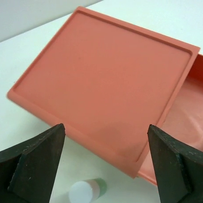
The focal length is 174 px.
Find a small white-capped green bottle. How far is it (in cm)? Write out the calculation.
Pixel: (86, 192)
Edge pixels: (80, 181), (93, 200)
Span in pixels = √((93 − 80)² + (200 − 181)²) = 23 px
Physical span ≈ 2.9 cm
Depth = focal length × physical span / span in pixels = 174 × 2.9 / 23 = 21.9 cm
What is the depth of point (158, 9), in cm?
45.4
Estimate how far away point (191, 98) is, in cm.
27.8
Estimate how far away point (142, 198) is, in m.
0.302
